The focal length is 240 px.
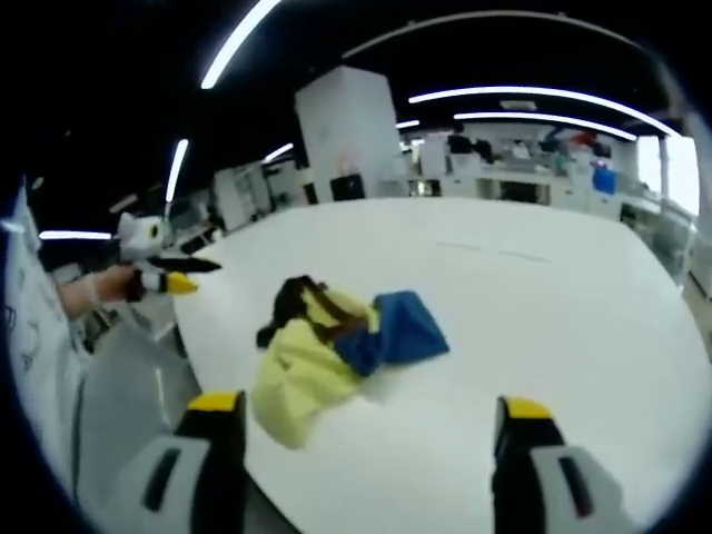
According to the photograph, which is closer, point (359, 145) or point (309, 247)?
point (309, 247)

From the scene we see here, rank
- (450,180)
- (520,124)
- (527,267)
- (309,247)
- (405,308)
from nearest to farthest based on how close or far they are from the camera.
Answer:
1. (405,308)
2. (527,267)
3. (309,247)
4. (450,180)
5. (520,124)

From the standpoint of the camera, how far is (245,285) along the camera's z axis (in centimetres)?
57.9

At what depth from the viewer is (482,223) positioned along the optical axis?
65.5 cm

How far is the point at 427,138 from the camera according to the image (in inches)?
82.39

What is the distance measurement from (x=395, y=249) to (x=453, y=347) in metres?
0.355

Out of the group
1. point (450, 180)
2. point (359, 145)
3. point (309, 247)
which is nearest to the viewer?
point (309, 247)

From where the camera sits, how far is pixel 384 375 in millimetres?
254

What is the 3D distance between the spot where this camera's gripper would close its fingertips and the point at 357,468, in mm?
110

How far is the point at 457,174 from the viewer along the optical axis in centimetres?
210.7

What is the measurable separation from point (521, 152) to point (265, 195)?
6.728 m

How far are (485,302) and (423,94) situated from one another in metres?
5.174

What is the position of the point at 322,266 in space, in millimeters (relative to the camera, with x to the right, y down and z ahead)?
(-109, -54, 574)

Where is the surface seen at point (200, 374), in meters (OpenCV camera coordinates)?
(-0.270, 0.141, 0.293)

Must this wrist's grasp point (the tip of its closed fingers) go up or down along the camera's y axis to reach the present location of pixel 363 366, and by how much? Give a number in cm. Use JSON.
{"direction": "down", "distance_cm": 2.6}

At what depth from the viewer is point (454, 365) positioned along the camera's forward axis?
24.3 cm

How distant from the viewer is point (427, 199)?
3.632 ft

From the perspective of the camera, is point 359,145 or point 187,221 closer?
point 359,145

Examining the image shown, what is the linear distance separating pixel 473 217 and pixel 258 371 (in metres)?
0.762

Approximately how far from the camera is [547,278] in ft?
1.105

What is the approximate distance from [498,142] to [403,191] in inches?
165.06

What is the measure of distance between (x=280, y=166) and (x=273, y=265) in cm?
586.9

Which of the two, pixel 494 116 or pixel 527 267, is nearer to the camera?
pixel 527 267

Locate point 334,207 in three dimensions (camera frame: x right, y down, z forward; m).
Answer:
(-0.198, -0.507, 1.394)

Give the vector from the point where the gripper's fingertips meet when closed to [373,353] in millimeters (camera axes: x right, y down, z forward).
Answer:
(-3, 13, 110)

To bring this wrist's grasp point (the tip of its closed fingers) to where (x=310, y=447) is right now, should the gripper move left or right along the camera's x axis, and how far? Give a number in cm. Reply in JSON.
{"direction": "left", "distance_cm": 6.5}

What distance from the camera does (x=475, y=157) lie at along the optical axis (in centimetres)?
201.3
